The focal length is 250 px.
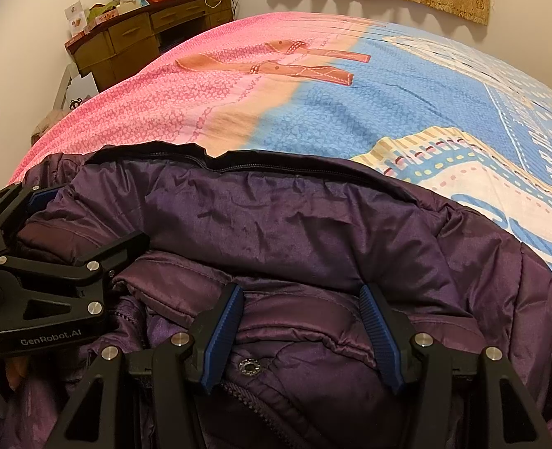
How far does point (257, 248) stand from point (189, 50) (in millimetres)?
496

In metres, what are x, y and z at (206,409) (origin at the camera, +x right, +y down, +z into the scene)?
(-0.028, 0.068, 0.074)

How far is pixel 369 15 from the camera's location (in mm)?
1111

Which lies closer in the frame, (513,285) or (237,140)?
(513,285)

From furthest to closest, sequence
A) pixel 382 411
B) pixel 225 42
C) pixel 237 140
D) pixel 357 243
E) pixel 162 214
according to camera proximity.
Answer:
pixel 225 42, pixel 237 140, pixel 162 214, pixel 357 243, pixel 382 411

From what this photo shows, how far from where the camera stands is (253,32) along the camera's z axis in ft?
1.47

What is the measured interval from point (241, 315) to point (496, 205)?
6.99 inches

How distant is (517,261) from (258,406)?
0.444 ft

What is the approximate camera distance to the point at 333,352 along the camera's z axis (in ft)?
0.28

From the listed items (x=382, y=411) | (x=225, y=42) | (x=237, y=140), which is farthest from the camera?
(x=225, y=42)

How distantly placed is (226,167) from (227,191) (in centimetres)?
1.9

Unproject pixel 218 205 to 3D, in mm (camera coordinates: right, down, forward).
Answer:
(-29, -9, 124)

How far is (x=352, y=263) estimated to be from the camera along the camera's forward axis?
4.09 inches

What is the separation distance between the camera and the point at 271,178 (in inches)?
5.06

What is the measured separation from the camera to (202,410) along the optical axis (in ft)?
0.24

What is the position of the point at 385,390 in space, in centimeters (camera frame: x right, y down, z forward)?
(3.8, 5.9, 7.0)

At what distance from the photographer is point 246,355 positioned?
0.09 m

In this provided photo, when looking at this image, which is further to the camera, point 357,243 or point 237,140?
point 237,140

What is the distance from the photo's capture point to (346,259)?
10.4 cm

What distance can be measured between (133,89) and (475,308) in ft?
1.43

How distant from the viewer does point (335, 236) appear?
0.11 meters

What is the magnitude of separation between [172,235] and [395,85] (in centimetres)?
27.7

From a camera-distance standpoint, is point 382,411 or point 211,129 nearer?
point 382,411
